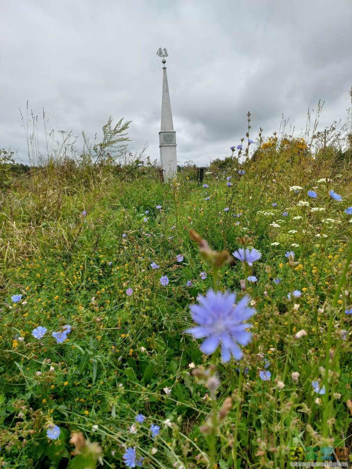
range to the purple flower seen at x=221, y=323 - 6.3 in
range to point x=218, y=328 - 6.3 in
